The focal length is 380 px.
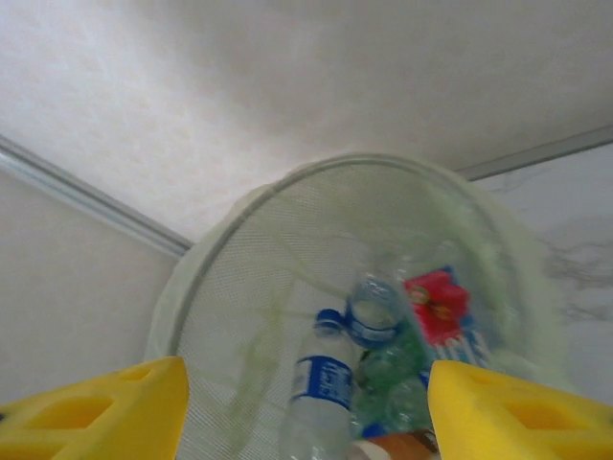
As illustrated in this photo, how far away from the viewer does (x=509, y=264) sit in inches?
7.05

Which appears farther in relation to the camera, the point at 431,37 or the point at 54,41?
the point at 54,41

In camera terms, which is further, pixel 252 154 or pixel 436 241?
pixel 252 154

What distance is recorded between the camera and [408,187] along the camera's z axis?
10.29 inches

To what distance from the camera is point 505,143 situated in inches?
20.36

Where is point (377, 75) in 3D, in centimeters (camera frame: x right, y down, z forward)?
(8.4, -18.5, 44.0)

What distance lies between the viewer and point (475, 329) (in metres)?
0.262

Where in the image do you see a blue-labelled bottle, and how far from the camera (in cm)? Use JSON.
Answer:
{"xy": [321, 393], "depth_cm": 32.5}

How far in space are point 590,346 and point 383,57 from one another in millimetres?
369

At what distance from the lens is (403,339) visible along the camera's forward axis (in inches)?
14.77

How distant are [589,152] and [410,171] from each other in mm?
353

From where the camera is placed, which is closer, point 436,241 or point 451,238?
point 451,238

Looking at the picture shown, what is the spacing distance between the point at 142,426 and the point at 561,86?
52.7 cm

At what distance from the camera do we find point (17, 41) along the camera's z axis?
0.451m

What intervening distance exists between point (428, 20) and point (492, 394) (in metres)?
0.402

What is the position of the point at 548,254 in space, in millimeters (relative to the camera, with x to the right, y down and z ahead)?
(279, 25, 431)

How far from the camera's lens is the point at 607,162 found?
438 mm

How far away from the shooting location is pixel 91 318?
71.9 cm
